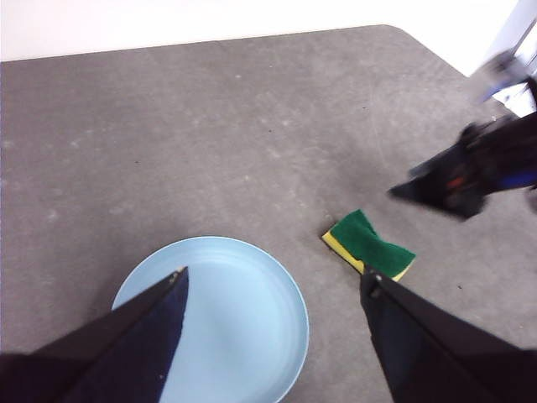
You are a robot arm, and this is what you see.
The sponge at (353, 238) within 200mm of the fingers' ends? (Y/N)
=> N.
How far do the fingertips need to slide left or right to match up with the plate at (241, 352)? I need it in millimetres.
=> Left: 35mm.
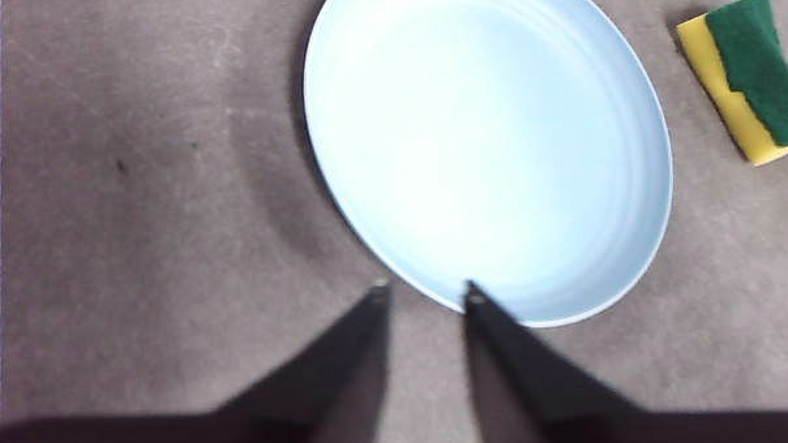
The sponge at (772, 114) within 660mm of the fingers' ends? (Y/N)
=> Y.
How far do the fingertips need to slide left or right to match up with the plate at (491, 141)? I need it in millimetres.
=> Right: 33mm.
